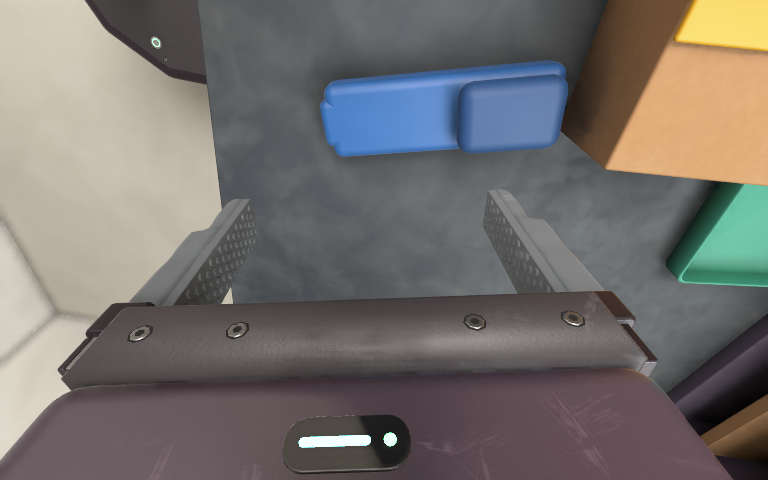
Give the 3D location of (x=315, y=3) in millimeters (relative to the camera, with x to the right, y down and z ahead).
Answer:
(-47, -163, 232)

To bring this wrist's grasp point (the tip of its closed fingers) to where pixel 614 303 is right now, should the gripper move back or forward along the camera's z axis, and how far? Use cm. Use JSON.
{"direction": "back", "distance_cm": 7.3}

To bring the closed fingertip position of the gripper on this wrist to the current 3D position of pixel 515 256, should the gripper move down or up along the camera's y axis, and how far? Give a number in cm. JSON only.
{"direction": "down", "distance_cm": 1.9}

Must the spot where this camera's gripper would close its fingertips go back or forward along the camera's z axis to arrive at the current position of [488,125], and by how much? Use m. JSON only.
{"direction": "forward", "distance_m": 0.061}

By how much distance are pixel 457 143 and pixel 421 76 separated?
0.053m

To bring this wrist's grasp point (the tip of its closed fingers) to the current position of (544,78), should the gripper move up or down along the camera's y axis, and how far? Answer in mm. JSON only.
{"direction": "up", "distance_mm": 88}

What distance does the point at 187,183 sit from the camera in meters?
1.177

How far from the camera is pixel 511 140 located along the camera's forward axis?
229mm

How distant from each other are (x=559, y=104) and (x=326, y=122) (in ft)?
0.524

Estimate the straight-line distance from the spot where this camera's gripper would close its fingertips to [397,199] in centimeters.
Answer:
15.7

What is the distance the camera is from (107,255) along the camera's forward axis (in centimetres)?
139.9

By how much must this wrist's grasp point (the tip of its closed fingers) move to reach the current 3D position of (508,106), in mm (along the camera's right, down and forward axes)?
(87, -73, 53)

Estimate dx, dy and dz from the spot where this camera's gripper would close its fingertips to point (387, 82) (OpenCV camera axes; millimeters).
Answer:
(9, -97, 72)

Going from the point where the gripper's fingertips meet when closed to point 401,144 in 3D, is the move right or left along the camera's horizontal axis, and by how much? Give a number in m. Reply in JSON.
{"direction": "right", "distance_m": 0.020}

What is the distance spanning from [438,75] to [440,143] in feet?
0.154

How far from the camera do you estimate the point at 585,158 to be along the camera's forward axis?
0.930 ft

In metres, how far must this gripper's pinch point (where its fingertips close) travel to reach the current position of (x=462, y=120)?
0.110

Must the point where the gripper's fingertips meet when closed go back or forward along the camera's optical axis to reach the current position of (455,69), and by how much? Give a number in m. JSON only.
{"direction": "forward", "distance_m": 0.078}

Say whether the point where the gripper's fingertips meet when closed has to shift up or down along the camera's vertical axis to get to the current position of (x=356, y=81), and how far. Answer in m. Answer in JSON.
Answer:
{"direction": "up", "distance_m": 0.100}

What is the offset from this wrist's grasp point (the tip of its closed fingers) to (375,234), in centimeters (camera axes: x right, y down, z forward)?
(-0.2, 0.8, 17.9)
